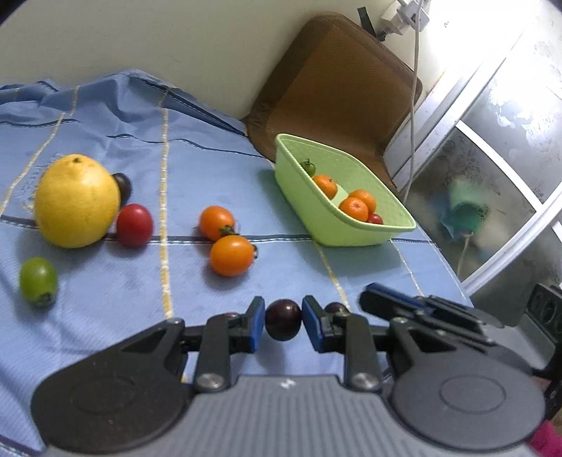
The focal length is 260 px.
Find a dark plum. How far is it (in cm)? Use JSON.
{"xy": [283, 323], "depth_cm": 13.9}
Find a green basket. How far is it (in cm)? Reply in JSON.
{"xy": [365, 235], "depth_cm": 27.2}
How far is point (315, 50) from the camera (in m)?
0.35
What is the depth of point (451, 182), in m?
0.57
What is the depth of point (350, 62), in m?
0.38
